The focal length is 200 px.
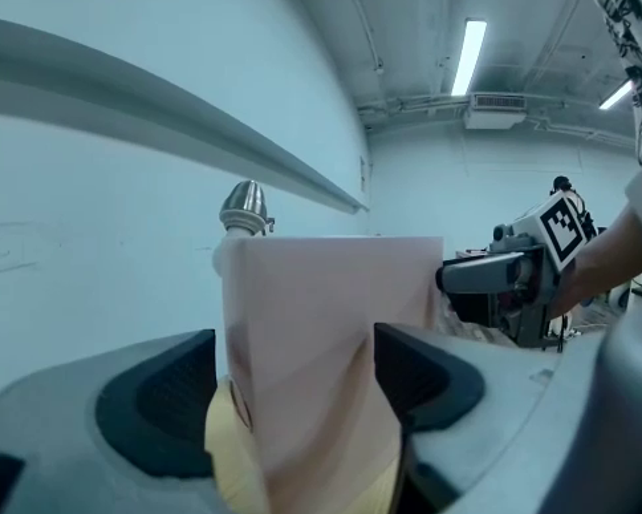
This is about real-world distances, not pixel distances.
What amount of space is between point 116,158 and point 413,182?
3.851 meters

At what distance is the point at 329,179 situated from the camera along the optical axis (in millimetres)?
1523

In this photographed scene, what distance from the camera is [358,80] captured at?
2.045 meters

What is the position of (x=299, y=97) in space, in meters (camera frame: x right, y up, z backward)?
(-0.107, 0.979, -1.007)

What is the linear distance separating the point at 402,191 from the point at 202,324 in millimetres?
3602

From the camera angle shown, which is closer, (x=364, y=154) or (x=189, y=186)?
(x=189, y=186)

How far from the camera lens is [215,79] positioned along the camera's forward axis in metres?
0.464

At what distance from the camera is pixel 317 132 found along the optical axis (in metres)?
1.276

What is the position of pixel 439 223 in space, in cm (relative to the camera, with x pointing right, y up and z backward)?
(207.2, 53.1, -327.9)

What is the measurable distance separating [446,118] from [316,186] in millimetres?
3205

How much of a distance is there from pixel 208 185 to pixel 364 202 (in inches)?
103.31

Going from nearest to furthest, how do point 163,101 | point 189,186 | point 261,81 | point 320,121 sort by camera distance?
point 163,101 → point 189,186 → point 261,81 → point 320,121

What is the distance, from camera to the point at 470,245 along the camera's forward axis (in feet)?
10.362

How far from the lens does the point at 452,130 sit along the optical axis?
293.3 cm

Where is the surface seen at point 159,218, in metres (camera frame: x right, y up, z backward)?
(-0.515, 0.114, -0.512)

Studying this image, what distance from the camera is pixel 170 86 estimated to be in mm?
345

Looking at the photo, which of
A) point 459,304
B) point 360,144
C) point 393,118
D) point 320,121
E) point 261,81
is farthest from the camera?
point 393,118

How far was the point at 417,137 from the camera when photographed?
3.161 metres

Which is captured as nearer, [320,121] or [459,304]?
[459,304]

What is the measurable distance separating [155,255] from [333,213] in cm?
181.2

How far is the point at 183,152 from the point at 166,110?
15.9 cm

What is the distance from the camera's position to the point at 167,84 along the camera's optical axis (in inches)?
13.03

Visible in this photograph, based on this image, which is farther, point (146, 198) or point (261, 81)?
point (261, 81)
